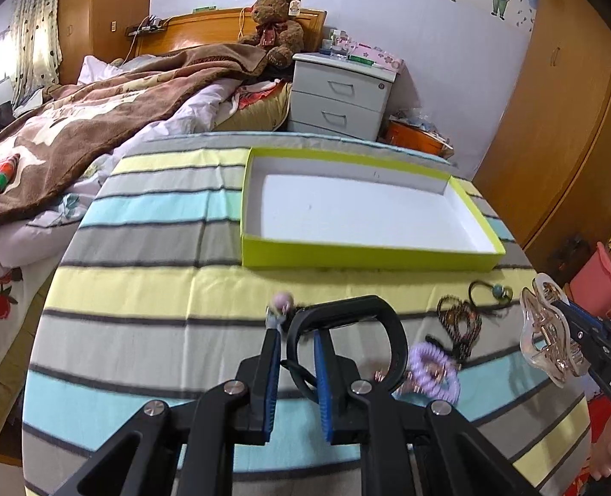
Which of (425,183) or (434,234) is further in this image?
(425,183)

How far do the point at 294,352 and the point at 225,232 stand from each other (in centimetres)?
14.8

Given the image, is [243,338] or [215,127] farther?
[215,127]

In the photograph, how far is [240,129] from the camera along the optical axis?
0.811 m

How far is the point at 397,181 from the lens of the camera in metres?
0.332

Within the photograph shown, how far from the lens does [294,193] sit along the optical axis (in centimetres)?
28.0

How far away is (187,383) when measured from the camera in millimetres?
137

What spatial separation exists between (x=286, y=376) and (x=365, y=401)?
0.327 feet

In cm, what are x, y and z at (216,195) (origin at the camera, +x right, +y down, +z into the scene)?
(-9.3, -5.6, 26.2)

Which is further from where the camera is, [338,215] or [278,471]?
[338,215]

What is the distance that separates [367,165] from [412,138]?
102.1 cm

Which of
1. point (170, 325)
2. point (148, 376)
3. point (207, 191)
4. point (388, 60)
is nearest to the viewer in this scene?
point (148, 376)

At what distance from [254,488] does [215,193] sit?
0.862ft

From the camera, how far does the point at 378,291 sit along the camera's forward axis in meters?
0.211

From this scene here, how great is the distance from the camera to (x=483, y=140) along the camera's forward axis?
115.3 centimetres

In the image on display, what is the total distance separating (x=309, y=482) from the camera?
0.106 m

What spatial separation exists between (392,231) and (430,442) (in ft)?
0.763

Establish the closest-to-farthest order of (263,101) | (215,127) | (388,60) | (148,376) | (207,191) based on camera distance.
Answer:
(148,376)
(207,191)
(215,127)
(263,101)
(388,60)

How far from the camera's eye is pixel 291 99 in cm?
98.1

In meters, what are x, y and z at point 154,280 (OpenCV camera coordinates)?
(-0.119, 0.024, 0.183)

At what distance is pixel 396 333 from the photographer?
129 millimetres

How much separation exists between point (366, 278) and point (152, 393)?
185 millimetres

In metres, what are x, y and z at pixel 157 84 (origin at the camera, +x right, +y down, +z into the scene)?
(-0.589, -0.684, 0.794)
